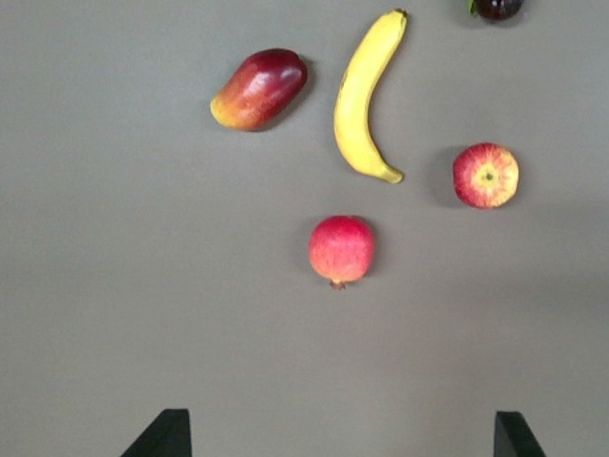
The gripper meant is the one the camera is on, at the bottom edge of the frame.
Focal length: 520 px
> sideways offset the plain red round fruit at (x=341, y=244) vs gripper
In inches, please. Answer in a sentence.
The sideways correction needed to align the end effector with the plain red round fruit at (x=341, y=244) is 1.1 in left.
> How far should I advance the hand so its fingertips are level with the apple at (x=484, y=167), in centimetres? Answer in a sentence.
The axial distance from the jaws to the apple at (x=484, y=167) is 40.1 cm.
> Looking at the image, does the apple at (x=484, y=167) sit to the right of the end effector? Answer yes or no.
yes
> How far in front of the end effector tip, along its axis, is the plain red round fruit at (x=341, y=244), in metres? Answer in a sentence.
Along where the gripper points, the separation between its tips and the plain red round fruit at (x=341, y=244) is 0.424 m.
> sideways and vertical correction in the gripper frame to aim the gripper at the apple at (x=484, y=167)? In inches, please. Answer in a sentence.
To center the apple at (x=484, y=167) on the tool axis, the gripper moves 5.0 in right and 4.3 in up.
